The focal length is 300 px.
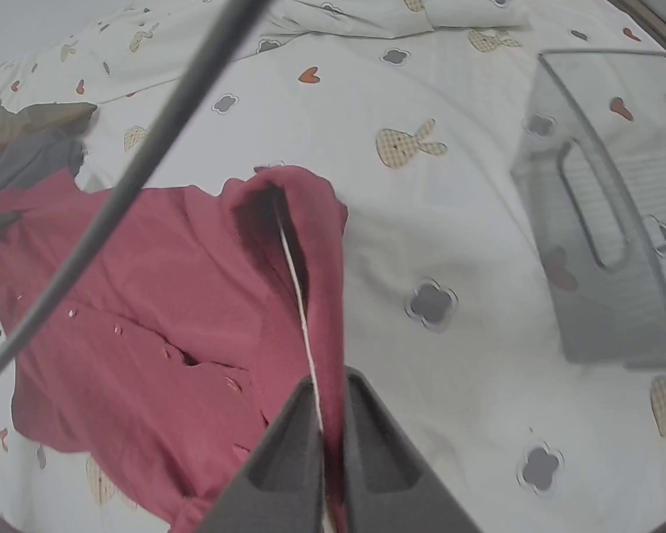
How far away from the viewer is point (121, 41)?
0.498 m

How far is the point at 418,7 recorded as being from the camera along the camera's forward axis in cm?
34.4

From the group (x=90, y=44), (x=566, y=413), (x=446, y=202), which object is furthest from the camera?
(x=90, y=44)

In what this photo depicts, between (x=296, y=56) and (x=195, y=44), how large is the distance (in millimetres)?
219

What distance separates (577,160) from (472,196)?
0.135 meters

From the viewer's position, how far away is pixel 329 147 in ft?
1.159

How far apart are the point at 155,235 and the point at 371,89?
329mm

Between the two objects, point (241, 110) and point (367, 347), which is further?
point (241, 110)

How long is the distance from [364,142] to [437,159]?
0.090m

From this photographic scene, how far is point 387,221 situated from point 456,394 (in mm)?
174

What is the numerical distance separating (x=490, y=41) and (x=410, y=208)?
13.03 inches

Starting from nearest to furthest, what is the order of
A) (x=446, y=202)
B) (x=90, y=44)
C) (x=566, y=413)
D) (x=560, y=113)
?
1. (x=560, y=113)
2. (x=566, y=413)
3. (x=446, y=202)
4. (x=90, y=44)

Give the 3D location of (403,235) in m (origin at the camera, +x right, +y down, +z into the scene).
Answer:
(0.070, -0.030, 0.296)

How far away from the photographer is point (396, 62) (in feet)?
1.245

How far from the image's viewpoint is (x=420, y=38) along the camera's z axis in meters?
0.388

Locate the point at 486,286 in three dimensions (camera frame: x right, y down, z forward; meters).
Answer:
(0.141, 0.021, 0.264)

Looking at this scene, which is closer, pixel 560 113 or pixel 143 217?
pixel 560 113

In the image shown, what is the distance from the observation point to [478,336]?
252mm

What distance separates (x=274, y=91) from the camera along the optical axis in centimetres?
41.3

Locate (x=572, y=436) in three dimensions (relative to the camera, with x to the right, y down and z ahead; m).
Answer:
(0.203, 0.153, 0.205)

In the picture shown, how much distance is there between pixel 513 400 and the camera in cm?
22.8

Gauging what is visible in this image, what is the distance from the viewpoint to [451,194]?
0.976 feet

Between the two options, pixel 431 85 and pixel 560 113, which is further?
pixel 431 85
